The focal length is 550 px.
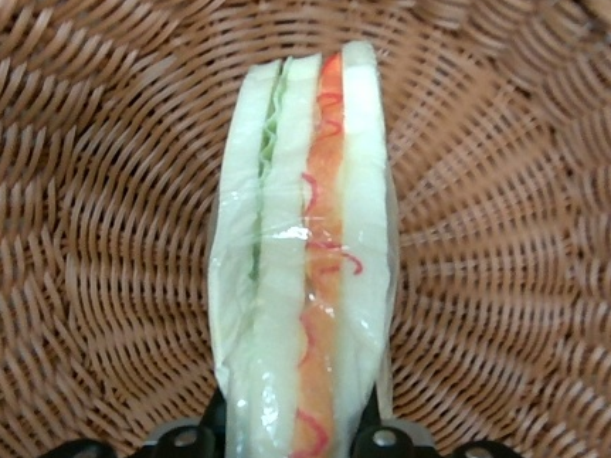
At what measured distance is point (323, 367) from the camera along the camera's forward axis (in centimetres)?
13.2

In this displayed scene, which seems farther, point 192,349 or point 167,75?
point 192,349

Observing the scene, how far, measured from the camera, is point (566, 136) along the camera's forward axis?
8.05 inches

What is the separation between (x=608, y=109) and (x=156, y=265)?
0.607 ft

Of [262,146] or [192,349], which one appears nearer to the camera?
[262,146]

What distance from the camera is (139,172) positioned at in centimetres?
22.8

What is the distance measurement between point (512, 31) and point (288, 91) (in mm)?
87

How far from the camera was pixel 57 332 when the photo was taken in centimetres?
24.5

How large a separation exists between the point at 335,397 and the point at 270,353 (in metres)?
0.019

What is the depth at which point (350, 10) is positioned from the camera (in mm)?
207

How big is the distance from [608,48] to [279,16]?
0.117 metres

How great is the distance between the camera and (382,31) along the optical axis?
0.207m

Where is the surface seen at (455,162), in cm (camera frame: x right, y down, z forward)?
(5.9, -2.6, 21.1)

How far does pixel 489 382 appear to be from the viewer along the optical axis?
0.230m

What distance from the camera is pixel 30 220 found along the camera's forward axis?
22.8 centimetres

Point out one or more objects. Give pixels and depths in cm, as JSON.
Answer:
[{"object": "basket", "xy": [566, 227], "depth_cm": 21.7}]

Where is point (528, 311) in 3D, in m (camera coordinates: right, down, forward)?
(0.092, 0.034, 0.221)

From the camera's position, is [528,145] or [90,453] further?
[528,145]
